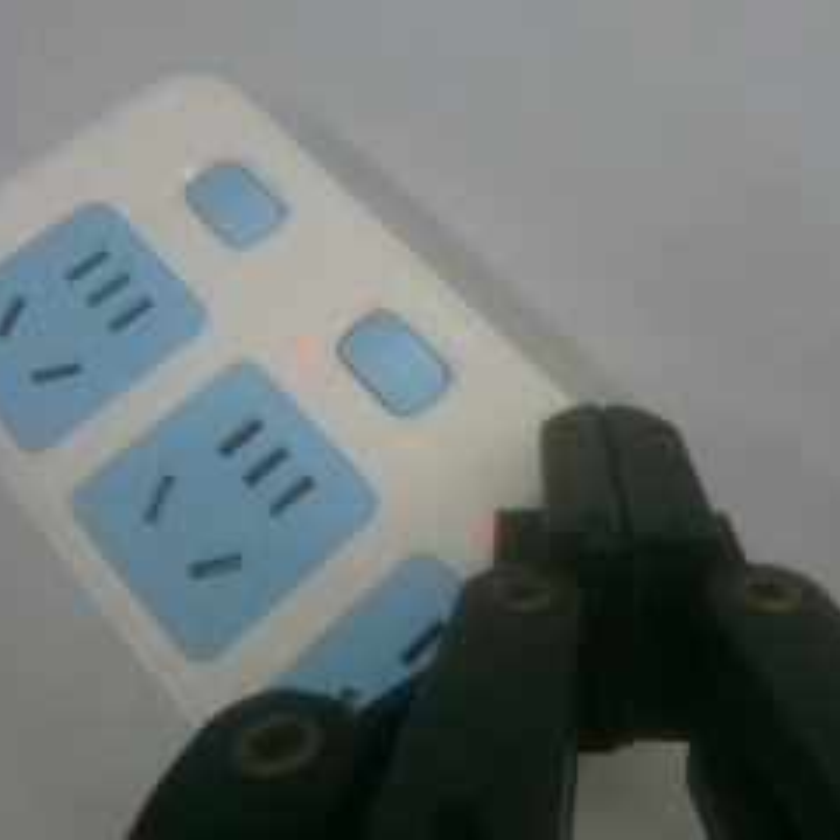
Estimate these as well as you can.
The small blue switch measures 1 cm across.
